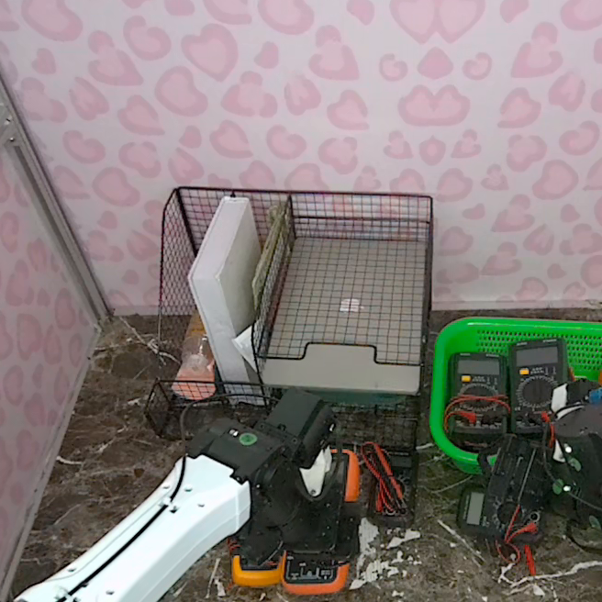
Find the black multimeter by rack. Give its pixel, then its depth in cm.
(389, 485), 95.3 cm
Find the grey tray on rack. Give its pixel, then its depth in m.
(342, 317), 1.053 m
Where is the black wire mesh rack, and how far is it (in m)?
(313, 309), 1.073 m
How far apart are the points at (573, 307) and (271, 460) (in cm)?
80.8
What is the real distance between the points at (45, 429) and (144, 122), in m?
0.512
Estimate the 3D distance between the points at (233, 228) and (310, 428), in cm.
41.4
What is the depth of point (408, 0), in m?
0.879
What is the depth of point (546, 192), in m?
1.093
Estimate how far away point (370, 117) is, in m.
1.000
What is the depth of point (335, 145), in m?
1.032
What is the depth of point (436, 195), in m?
1.086
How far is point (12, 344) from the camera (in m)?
1.017
